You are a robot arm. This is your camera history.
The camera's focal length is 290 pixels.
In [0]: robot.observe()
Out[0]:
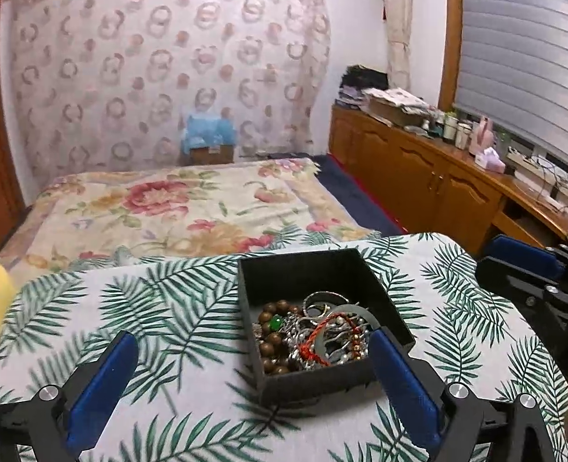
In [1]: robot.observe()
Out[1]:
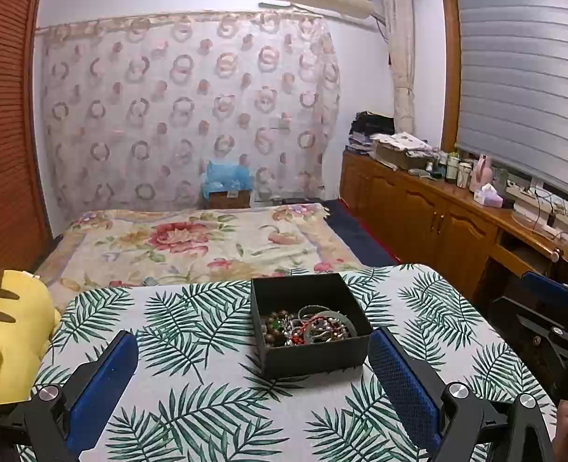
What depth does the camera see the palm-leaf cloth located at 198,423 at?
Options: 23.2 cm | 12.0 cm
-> 23.2 cm
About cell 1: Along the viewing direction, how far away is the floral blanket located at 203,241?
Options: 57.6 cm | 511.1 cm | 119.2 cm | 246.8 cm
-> 119.2 cm
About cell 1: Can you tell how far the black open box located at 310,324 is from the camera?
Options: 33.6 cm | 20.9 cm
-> 33.6 cm
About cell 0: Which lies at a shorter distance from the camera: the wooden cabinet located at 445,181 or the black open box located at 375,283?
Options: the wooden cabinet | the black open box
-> the black open box
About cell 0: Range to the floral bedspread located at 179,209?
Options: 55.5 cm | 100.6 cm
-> 100.6 cm
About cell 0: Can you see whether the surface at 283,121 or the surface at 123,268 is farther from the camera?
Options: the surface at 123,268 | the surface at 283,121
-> the surface at 283,121
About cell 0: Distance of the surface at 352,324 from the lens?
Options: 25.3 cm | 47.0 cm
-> 25.3 cm
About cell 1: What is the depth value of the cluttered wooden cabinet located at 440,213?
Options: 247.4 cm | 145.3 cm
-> 145.3 cm
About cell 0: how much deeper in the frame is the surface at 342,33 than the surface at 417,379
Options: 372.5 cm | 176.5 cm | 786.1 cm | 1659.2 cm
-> 176.5 cm
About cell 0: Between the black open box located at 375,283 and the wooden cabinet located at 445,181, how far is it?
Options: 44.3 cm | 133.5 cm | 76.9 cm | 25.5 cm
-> 133.5 cm
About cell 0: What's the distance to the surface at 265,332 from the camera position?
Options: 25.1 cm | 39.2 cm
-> 25.1 cm
